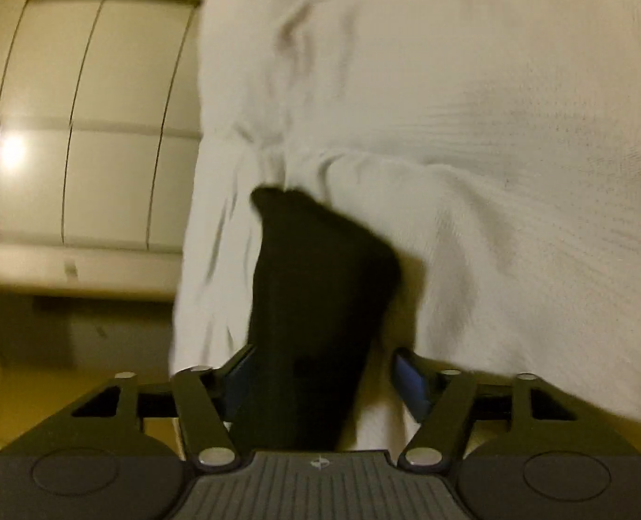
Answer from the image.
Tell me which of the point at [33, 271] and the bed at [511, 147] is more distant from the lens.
The point at [33, 271]
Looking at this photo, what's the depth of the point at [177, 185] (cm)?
About 205.1 cm
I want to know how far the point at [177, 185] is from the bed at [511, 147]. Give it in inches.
About 87.5 in
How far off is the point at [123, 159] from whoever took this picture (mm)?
About 1841 mm
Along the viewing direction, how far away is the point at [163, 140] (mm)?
About 1903 mm
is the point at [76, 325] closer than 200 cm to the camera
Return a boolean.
False
